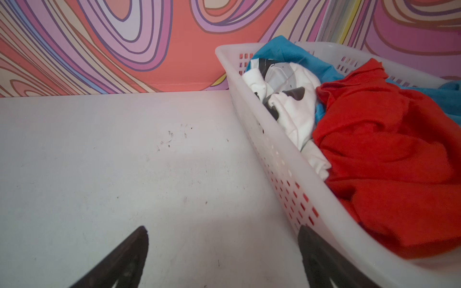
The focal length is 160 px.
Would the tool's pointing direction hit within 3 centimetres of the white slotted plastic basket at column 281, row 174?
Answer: No.
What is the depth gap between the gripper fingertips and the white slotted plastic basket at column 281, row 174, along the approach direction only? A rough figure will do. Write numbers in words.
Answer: Six centimetres.
